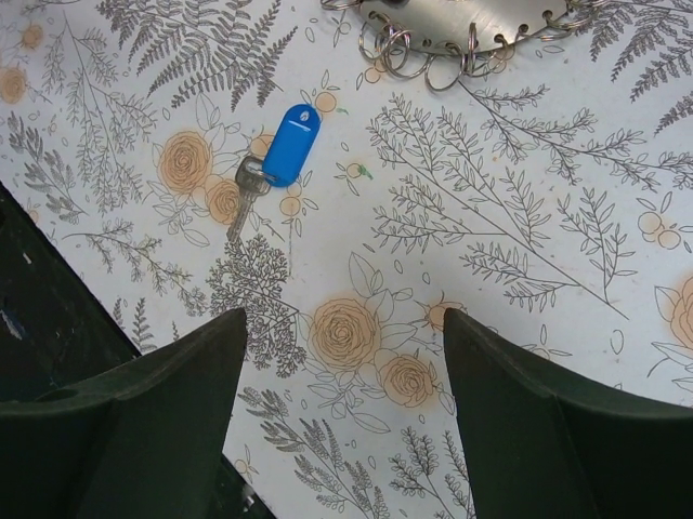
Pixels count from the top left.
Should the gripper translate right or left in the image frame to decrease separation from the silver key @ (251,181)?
left
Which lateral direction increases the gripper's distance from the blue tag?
right
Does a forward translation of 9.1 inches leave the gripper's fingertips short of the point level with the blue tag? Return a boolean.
false
